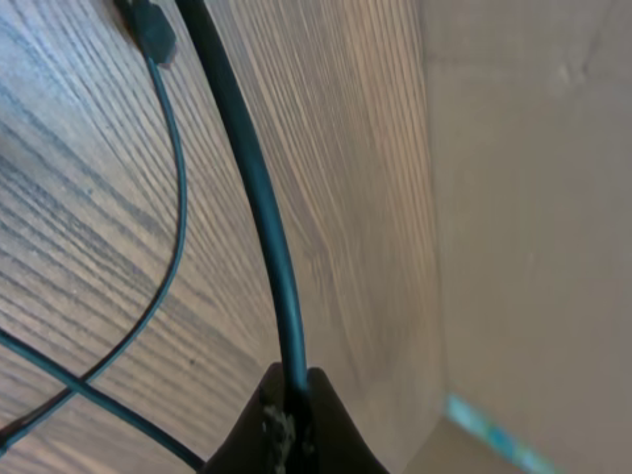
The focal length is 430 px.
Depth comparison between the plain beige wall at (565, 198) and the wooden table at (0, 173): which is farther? The plain beige wall
